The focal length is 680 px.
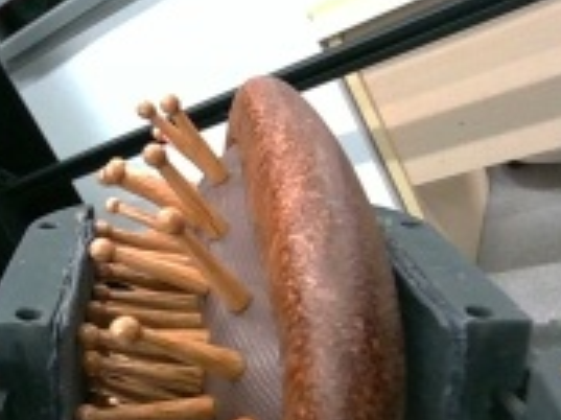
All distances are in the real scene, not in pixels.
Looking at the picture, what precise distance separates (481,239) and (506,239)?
0.206 ft

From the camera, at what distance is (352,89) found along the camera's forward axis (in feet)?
4.434

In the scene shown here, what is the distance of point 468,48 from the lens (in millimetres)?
1269

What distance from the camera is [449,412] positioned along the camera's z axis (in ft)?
0.264

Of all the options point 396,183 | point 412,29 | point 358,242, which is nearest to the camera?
point 358,242

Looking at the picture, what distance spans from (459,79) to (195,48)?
503mm

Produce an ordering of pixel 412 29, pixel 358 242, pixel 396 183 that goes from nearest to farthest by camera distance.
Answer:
pixel 358 242
pixel 412 29
pixel 396 183

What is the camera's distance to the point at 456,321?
0.262ft

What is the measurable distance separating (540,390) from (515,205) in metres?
1.847

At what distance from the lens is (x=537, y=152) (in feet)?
4.445

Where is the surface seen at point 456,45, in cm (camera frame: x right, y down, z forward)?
(30.0, -29.0, 127.1)

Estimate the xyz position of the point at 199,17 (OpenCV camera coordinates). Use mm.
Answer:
(-165, -382, 1345)

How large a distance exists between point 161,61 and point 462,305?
55.00 inches

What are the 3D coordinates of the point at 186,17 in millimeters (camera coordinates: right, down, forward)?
(-191, -385, 1352)

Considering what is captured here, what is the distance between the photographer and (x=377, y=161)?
1415 mm

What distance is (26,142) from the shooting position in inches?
53.16

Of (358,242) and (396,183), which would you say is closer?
(358,242)

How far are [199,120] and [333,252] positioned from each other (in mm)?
1059

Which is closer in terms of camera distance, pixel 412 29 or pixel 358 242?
pixel 358 242

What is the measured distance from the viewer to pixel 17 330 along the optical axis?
0.072m

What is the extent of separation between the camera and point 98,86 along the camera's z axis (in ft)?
4.892
